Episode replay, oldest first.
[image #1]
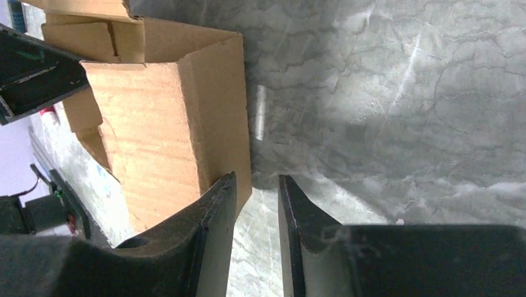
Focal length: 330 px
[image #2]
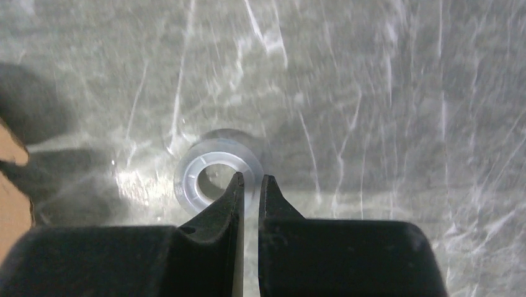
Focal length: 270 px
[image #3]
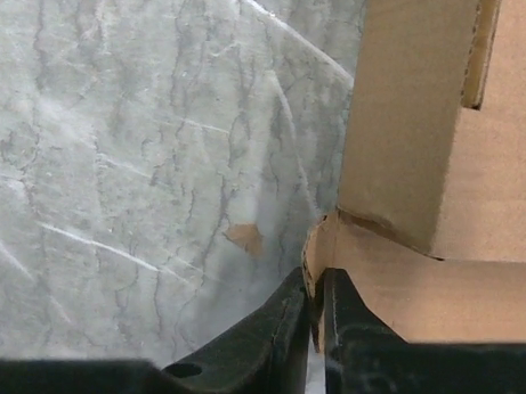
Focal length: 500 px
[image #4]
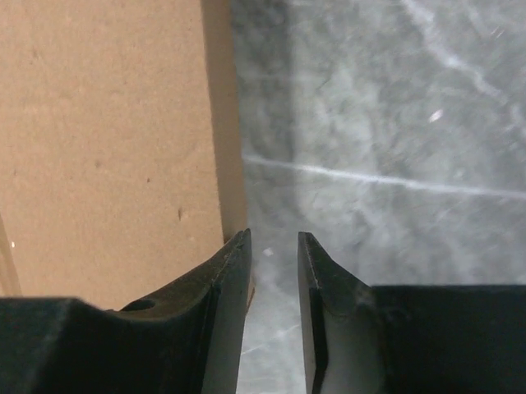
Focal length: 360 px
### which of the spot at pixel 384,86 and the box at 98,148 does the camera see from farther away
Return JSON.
{"answer": "spot at pixel 384,86"}

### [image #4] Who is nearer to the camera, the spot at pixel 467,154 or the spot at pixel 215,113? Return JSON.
{"answer": "spot at pixel 215,113"}

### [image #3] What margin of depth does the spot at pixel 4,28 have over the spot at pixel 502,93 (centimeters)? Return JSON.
{"answer_cm": 3.1}

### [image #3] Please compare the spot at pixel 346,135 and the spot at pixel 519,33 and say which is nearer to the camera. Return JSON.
{"answer": "spot at pixel 519,33"}

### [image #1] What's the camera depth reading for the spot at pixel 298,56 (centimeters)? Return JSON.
{"answer_cm": 15.0}

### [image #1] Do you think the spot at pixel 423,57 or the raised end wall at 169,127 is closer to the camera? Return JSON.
{"answer": "spot at pixel 423,57"}

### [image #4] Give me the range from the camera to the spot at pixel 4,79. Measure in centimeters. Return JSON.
{"answer_cm": 13.4}

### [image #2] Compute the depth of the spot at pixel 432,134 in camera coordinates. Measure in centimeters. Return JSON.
{"answer_cm": 14.6}

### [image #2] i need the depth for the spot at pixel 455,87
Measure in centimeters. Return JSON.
{"answer_cm": 13.8}

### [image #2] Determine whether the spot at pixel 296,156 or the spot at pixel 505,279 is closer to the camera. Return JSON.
{"answer": "spot at pixel 296,156"}

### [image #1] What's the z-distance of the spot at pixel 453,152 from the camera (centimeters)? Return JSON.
{"answer_cm": 11.2}

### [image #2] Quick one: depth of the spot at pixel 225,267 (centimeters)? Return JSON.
{"answer_cm": 5.1}

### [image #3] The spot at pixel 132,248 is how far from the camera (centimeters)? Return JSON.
{"answer_cm": 14.2}

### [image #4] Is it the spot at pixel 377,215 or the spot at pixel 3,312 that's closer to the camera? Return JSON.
{"answer": "spot at pixel 3,312"}

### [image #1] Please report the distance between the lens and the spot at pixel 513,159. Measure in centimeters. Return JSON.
{"answer_cm": 9.9}

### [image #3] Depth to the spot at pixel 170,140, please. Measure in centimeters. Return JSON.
{"answer_cm": 13.7}

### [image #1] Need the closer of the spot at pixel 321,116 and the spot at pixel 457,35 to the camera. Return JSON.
{"answer": "spot at pixel 457,35"}

